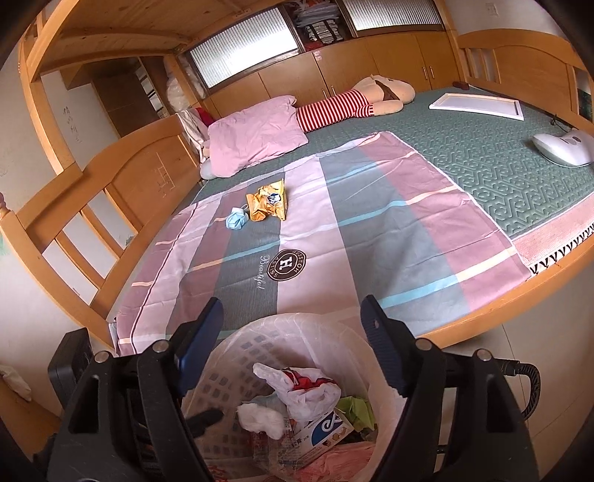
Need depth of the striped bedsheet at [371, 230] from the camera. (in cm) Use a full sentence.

The striped bedsheet at [371, 230] sits 41.0 centimeters from the camera.

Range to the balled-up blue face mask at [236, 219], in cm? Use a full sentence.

The balled-up blue face mask at [236, 219] has a depth from the camera of 60.8 centimeters.

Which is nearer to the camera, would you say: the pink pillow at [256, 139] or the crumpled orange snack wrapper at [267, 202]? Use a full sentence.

Of the two, the pink pillow at [256, 139] and the crumpled orange snack wrapper at [267, 202], the one nearest the camera is the crumpled orange snack wrapper.

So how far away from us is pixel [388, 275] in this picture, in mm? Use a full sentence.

In camera coordinates, pixel [388, 275] has a depth of 325 millimeters.

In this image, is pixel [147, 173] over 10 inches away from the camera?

yep

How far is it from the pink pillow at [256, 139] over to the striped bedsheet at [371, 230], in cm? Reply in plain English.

Straight-line distance, the pink pillow at [256, 139] to the striped bedsheet at [371, 230]: 82.5 centimeters.

